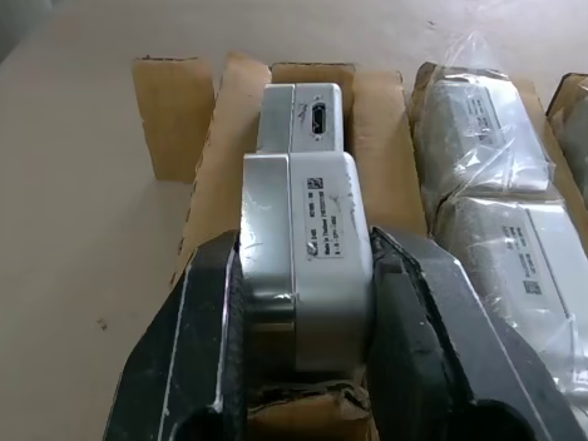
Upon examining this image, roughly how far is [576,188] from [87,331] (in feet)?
0.46

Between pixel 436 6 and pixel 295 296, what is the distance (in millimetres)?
226

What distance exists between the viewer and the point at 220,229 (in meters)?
0.12

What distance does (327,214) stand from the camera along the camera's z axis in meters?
0.09

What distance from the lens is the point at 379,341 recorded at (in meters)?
0.08

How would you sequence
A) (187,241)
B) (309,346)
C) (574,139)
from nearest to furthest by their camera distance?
(309,346)
(187,241)
(574,139)

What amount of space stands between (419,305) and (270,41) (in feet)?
0.61

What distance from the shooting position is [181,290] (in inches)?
2.86

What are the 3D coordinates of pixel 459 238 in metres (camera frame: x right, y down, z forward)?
(0.039, 0.004, 0.121)

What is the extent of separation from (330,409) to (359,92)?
10.2cm

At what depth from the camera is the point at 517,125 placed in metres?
0.14

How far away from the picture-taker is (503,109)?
0.14 metres

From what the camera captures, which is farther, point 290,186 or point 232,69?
point 232,69

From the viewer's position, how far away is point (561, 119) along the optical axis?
0.534 ft

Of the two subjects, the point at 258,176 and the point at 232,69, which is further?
the point at 232,69

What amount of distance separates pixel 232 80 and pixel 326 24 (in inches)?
4.23

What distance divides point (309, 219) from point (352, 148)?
5.7 centimetres

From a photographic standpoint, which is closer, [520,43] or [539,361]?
[539,361]

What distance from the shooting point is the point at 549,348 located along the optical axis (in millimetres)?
95

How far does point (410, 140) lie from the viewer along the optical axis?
14.6 cm

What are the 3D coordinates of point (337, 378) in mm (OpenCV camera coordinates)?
(8, 29, 92)

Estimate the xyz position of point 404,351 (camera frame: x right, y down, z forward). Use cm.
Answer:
(1.4, 1.7, 6.6)

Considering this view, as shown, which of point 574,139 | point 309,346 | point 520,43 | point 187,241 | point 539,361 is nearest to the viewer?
point 539,361
